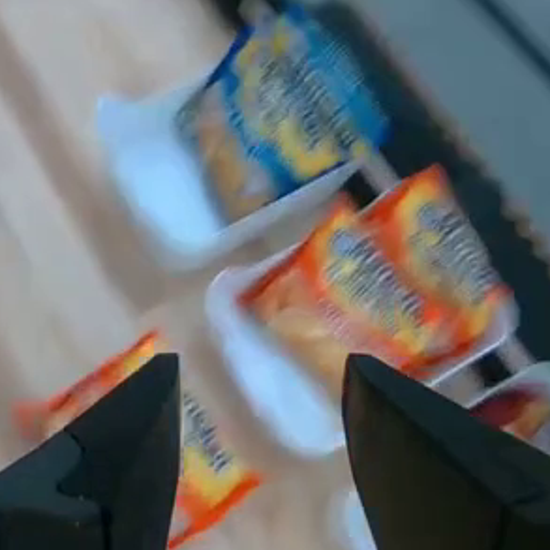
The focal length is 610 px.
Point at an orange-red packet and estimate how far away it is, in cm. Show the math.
Pixel: (335, 301)
Opposite edges: (293, 252), (413, 374)
Apparent size = √((413 - 293)² + (374 - 252)²) = 171 px
Real size ≈ 12.3 cm
Distance = focal length × real size / apparent size = 610 × 12.3 / 171 = 43.9 cm
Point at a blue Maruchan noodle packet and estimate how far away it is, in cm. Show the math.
Pixel: (280, 121)
Opposite edges: (195, 153), (356, 67)
Apparent size = √((356 - 195)² + (153 - 67)²) = 183 px
Real size ≈ 14.5 cm
Distance = focal length × real size / apparent size = 610 × 14.5 / 183 = 48.3 cm
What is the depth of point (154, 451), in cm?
7.9
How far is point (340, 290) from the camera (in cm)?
43.5
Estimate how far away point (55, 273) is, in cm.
49.0
